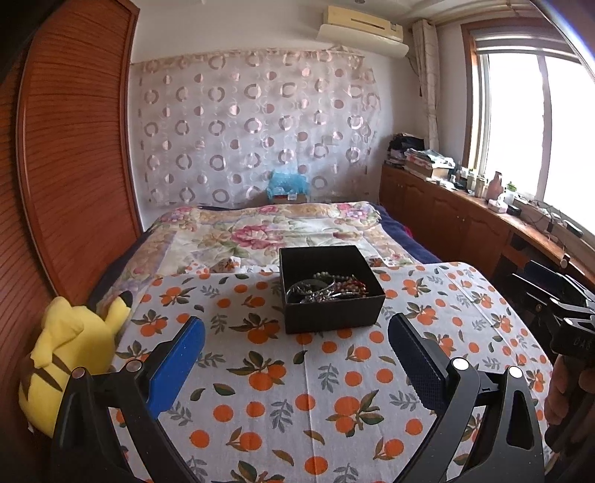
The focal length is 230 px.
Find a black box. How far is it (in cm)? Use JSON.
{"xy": [300, 263], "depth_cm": 36.8}
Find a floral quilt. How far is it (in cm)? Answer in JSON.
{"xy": [190, 240], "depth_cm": 107.4}
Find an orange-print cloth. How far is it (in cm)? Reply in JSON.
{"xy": [269, 405], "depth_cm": 20.0}
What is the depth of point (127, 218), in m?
0.963
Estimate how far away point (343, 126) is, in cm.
185.1
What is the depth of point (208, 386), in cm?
21.1
